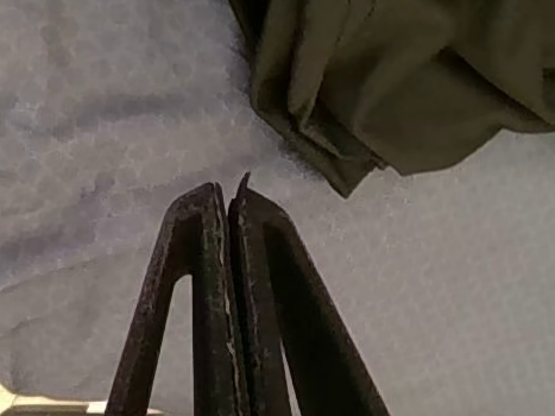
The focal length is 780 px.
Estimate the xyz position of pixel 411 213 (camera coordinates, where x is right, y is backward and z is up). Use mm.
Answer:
(49, -303, -2)

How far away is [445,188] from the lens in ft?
1.004

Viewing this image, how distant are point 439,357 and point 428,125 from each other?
0.419 ft

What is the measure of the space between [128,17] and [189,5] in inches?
0.77

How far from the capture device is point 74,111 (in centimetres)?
23.1

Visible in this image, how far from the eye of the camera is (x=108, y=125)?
0.235 m

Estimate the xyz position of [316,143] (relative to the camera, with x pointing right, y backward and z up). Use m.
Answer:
(0.011, -0.253, 0.021)

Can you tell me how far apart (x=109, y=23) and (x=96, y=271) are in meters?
0.082

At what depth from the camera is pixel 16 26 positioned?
21.7cm

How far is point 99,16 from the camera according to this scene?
0.745 ft

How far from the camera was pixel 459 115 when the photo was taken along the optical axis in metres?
0.269

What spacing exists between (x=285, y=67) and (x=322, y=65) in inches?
0.53

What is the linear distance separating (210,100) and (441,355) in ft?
0.557

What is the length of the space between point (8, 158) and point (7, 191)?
0.011 meters

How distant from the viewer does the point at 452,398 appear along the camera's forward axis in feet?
1.211

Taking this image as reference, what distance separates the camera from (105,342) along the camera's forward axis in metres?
0.279

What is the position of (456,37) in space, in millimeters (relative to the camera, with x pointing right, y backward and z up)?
(55, -257, 53)

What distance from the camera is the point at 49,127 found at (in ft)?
0.750
